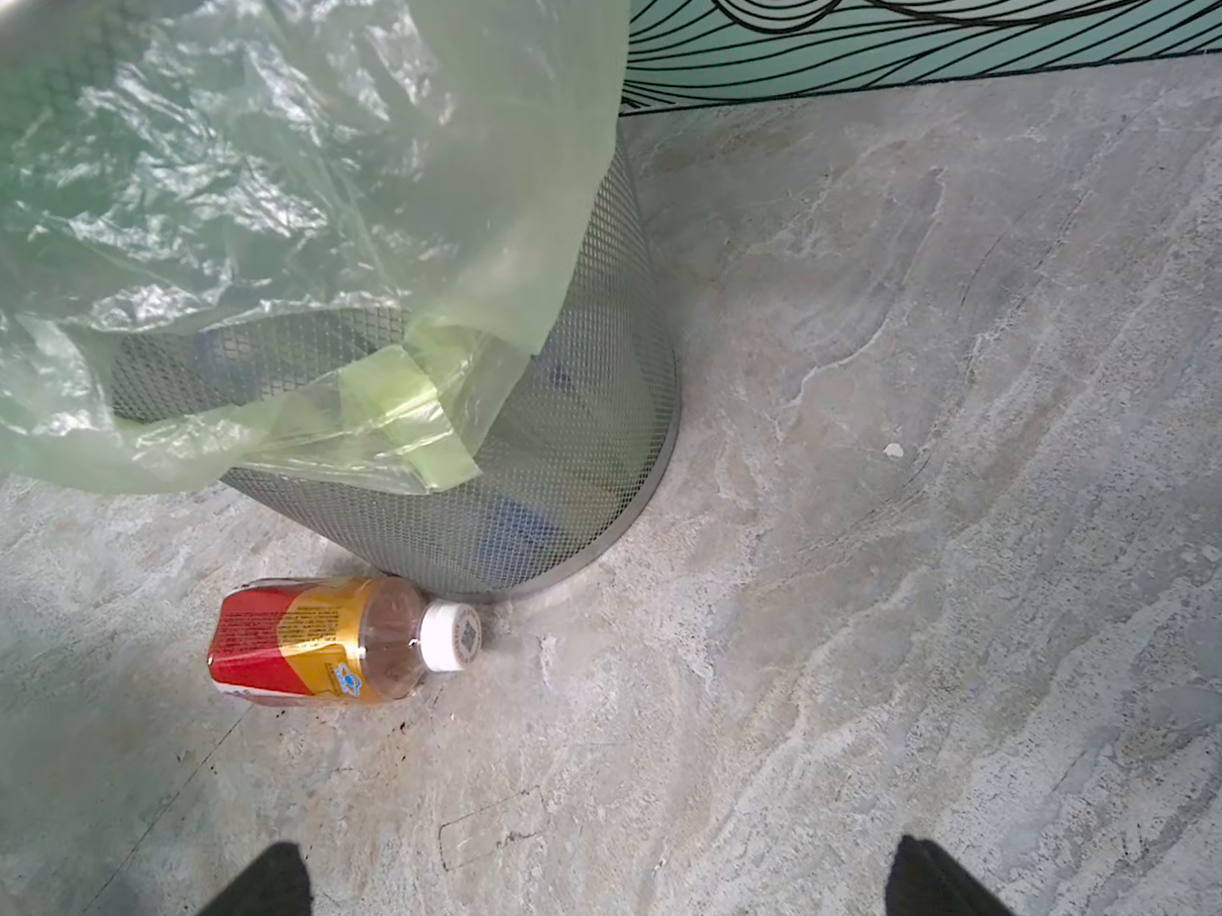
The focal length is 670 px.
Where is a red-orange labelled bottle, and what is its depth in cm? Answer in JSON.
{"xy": [337, 643], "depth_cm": 30.9}
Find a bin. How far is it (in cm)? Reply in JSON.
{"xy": [574, 450], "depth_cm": 28.6}
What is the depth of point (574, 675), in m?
0.328
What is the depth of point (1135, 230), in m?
0.340
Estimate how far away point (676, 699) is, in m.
0.307
